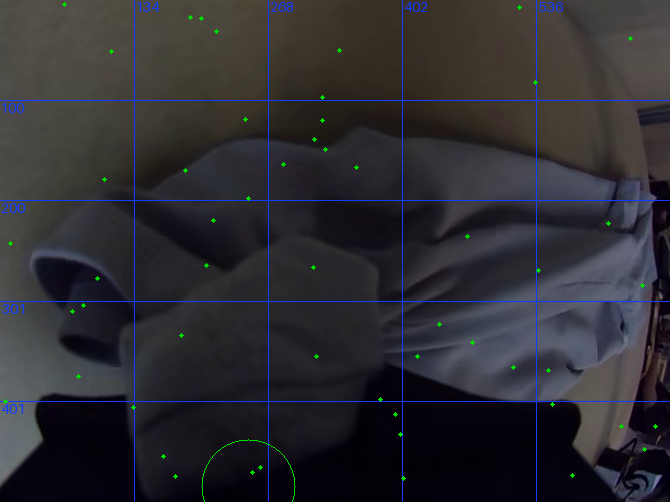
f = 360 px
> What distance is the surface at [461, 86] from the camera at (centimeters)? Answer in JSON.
{"estimate_cm": 17.2}
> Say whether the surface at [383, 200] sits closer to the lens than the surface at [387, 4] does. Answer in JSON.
{"estimate": true}
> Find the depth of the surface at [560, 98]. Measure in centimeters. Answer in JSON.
{"estimate_cm": 25.6}
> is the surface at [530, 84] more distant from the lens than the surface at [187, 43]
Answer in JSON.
{"estimate": true}
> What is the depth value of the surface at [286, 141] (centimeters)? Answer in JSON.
{"estimate_cm": 11.3}
